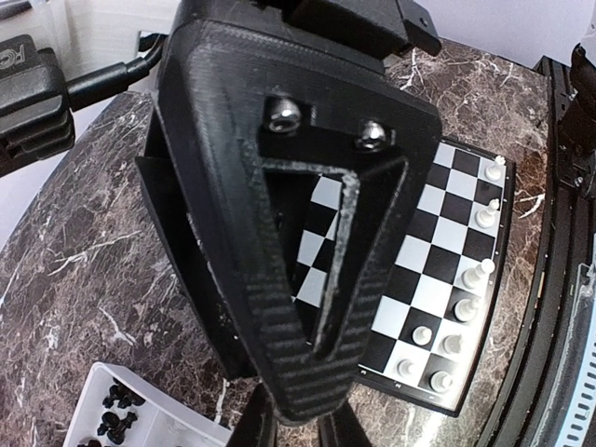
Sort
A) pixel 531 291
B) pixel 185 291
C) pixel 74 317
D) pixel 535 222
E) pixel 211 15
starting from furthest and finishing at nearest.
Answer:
pixel 74 317 > pixel 535 222 > pixel 531 291 > pixel 185 291 > pixel 211 15

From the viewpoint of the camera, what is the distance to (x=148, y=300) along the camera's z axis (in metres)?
0.319

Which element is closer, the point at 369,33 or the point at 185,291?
the point at 369,33

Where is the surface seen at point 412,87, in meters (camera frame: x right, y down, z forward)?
(0.171, -0.193, 0.398)

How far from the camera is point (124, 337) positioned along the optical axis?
303 millimetres

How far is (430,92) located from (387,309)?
30.7cm

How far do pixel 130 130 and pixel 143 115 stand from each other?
36 millimetres

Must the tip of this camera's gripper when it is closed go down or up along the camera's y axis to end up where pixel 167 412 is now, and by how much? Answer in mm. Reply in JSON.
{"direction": "down", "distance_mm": 104}

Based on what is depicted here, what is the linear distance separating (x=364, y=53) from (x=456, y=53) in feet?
1.645

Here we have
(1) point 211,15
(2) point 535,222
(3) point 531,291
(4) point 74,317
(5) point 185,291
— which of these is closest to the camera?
(1) point 211,15

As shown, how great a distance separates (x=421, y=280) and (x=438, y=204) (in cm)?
8.2

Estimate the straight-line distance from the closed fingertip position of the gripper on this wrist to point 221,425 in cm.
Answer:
21.5

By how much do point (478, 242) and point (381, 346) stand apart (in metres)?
0.136

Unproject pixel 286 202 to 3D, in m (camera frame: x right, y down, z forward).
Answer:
(-0.001, -0.008, 0.117)

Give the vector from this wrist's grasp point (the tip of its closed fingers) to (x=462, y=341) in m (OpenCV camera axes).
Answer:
(0.143, 0.044, 0.139)

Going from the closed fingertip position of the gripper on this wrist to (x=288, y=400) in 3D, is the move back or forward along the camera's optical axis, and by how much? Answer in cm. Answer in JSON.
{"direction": "back", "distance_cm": 3.2}

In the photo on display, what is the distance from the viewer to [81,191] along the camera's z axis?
41.6 centimetres

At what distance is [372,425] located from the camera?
231 millimetres

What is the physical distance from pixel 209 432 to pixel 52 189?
1.512 feet

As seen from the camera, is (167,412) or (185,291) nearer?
(185,291)

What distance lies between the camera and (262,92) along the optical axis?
49 millimetres

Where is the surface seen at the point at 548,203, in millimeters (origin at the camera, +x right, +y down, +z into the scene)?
(302, -25, 288)

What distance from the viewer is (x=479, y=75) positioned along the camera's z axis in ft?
1.290

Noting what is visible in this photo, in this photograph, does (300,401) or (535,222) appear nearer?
(300,401)

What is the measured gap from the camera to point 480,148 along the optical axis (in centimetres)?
33.6

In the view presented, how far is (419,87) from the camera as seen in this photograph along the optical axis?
396 millimetres

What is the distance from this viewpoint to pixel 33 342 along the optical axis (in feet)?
1.034
